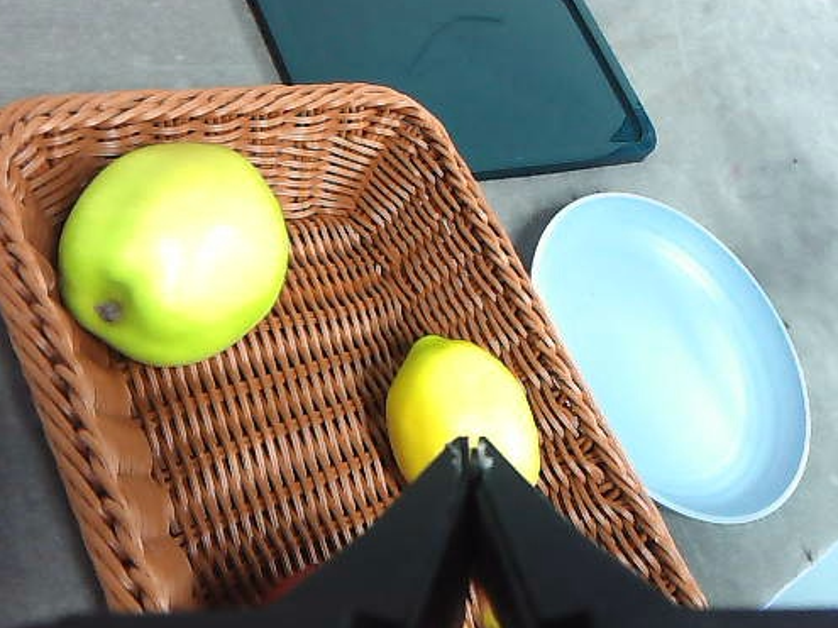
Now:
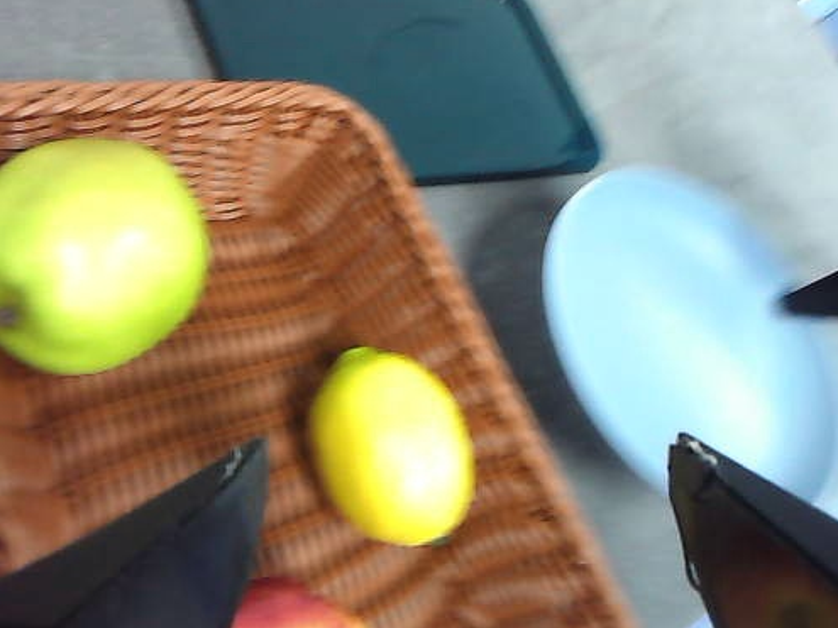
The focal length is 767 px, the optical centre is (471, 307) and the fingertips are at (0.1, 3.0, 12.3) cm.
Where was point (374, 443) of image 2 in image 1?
[452, 426]
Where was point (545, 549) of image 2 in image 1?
[619, 527]
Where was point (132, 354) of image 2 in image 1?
[224, 345]
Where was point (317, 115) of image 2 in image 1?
[382, 114]
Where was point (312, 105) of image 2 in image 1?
[377, 104]
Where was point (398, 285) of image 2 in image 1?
[465, 274]
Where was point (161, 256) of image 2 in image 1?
[248, 253]
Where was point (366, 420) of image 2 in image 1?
[444, 405]
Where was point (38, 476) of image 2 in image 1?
[142, 462]
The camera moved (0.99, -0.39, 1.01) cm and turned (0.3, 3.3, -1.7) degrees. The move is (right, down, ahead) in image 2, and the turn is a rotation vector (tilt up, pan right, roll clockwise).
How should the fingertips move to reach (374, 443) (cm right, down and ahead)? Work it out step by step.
In image 1: (452, 426)
Lens distortion: small
Without the rotation = (452, 426) rotated by (-0.3, -3.3, 1.7) degrees = (404, 429)
Disparity in x = 404 − 374 = 30 px
Pixels from centre = 404 − 471 = -67 px
Depth = (focal length × move right − pixels from centre × move ahead) ÷ disparity = (767 × 0.99 − (-67) × 1.01) ÷ 30 = (759.33 − (-67.67)) ÷ 30 = 827 ÷ 30 = 27.6 cm
Right of the camera = (x − centre x) × depth ÷ focal length = (374 − 471) × 27.6 ÷ 767 = -3.5 cm
Down from the camera = (y − centre y) × depth ÷ focal length = (443 − 307) × 27.6 ÷ 767 = 4.9 cm
From the fingertips = (right, down, depth) − fingertips = (-3.5, 4.9, 27.6) − (0.1, 3.0, 12.3) = (-3.6, 1.9, 15.3) cm
Between the fingers? no
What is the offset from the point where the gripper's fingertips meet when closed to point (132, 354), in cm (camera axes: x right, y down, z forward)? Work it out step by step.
In image 1: (224, 345)
Lens distortion: small
Without the rotation = (224, 345) rotated by (-0.3, -3.3, 1.7) degrees = (173, 342)
Disparity in x = 173 − 132 = 41 px
Pixels from centre = 173 − 471 = -298 px
Depth = (focal length × move right − pixels from centre × move ahead) ÷ disparity = (767 × 0.99 − (-298) × 1.01) ÷ 41 = (759.33 − (-300.98)) ÷ 41 = 1060.31 ÷ 41 = 25.9 cm
Right of the camera = (x − centre x) × depth ÷ focal length = (132 − 471) × 25.9 ÷ 767 = -11.4 cm
Down from the camera = (y − centre y) × depth ÷ focal length = (354 − 307) × 25.9 ÷ 767 = 1.6 cm
From the fingertips = (right, down, depth) − fingertips = (-11.4, 1.6, 25.9) − (0.1, 3.0, 12.3) = (-11.5, -1.4, 13.6) cm
Between the fingers? no
